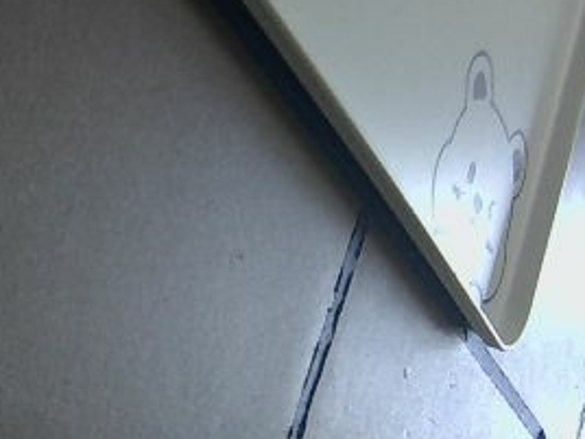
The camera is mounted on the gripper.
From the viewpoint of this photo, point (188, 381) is 11.3 inches away.
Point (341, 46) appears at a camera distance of 13.6 inches.
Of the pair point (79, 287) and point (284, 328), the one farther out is point (284, 328).
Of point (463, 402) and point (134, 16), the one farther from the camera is point (463, 402).
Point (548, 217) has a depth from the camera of 21.1 inches.
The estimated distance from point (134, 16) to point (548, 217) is 13.1 inches.
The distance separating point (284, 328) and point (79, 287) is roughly 4.1 inches.
